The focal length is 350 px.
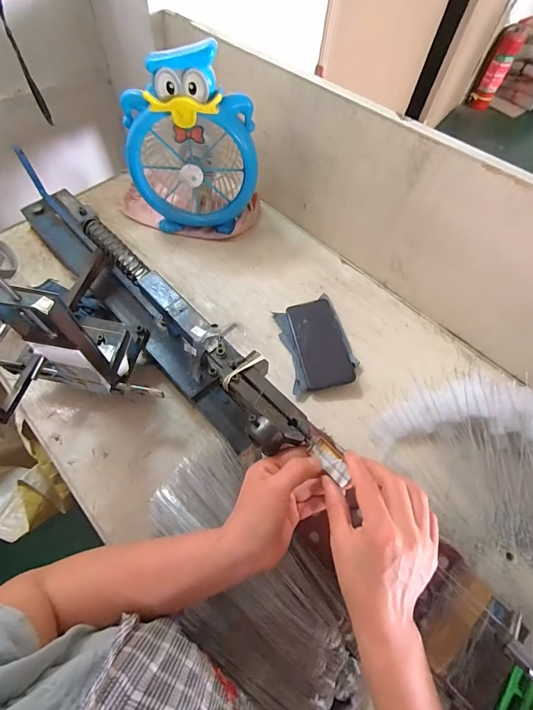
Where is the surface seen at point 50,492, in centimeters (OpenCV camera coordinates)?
(-35.3, 22.3, 57.1)

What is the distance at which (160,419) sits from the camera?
0.53 m

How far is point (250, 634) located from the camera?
411mm

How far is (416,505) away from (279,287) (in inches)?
17.49

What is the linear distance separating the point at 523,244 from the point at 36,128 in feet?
3.81

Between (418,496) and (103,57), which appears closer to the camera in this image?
(418,496)

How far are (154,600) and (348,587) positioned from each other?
0.541 ft

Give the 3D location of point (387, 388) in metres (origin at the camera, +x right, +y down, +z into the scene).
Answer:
(0.191, 0.051, 0.563)

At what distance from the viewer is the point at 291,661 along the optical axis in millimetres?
400

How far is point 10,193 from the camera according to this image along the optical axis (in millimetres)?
954

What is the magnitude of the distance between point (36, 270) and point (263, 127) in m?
0.52

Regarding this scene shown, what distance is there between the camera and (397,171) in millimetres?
517

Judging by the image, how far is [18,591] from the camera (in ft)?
0.97

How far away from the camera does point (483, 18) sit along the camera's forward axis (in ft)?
5.74

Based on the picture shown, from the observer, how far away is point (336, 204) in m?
0.63

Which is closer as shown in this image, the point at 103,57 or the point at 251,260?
the point at 251,260

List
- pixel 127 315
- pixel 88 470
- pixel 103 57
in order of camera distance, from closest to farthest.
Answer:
pixel 88 470 < pixel 127 315 < pixel 103 57

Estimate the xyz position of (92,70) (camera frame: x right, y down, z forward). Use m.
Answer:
(-0.468, -0.768, 0.883)

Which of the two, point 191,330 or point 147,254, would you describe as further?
point 147,254

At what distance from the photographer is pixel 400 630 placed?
0.934ft

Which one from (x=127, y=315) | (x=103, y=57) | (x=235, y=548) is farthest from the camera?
(x=103, y=57)

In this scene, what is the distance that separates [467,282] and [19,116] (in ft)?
3.67

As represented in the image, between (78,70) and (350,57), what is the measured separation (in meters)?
1.02
